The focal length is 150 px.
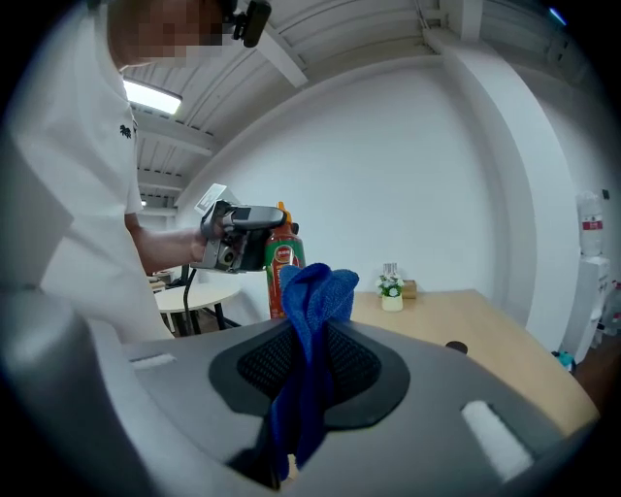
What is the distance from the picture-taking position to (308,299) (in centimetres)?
9.9

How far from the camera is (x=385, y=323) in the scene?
0.54 m

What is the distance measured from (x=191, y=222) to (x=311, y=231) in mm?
2627

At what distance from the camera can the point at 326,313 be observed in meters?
0.10

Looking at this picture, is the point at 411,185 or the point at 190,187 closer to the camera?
the point at 411,185

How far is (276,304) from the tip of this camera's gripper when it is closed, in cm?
7.2

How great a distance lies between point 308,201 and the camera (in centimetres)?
116.5

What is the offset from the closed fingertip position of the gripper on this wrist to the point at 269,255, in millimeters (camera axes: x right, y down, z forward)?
(-48, -40, 80)

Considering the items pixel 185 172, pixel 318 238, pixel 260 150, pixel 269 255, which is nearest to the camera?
pixel 269 255

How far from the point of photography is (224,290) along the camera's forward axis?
132.5 centimetres

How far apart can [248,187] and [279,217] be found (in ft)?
5.22

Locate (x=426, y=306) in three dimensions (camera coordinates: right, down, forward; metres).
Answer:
(0.585, 0.310, 0.603)

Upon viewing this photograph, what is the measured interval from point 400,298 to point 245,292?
161.3 centimetres

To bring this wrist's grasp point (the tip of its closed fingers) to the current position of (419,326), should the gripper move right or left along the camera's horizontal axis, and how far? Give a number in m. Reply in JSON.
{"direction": "right", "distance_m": 0.437}

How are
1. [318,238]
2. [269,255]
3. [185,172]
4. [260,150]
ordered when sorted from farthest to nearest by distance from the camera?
[185,172]
[260,150]
[318,238]
[269,255]

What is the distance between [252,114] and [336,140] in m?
1.35

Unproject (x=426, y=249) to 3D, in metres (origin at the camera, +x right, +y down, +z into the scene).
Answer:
(0.713, 0.028, 0.773)

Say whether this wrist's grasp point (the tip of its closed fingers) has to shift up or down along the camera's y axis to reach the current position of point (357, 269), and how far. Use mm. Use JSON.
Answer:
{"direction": "down", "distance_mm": 115}

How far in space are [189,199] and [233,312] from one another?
96.46 inches

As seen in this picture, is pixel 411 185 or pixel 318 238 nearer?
pixel 411 185

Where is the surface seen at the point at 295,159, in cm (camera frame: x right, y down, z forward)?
(-14.2, -77.2, 120.9)

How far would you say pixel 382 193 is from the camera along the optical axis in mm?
890

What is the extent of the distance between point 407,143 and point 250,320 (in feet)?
7.56

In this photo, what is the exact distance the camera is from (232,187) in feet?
5.49

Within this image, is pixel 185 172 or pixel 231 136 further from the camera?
pixel 185 172

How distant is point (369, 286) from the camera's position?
3.134 feet

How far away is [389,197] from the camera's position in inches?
34.27
